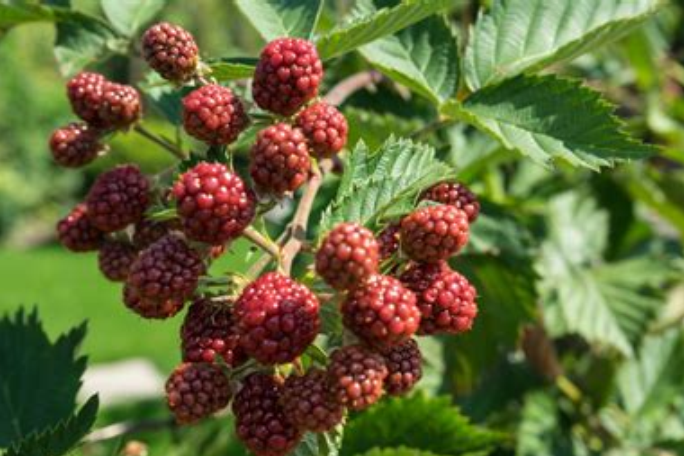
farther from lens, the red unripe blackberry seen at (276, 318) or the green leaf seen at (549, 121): The green leaf.
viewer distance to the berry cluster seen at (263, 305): 36.5 cm.
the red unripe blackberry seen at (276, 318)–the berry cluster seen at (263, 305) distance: 0.5 cm.
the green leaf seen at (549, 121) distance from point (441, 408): 9.9 cm.
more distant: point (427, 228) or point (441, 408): Point (441, 408).
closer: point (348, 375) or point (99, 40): Point (348, 375).
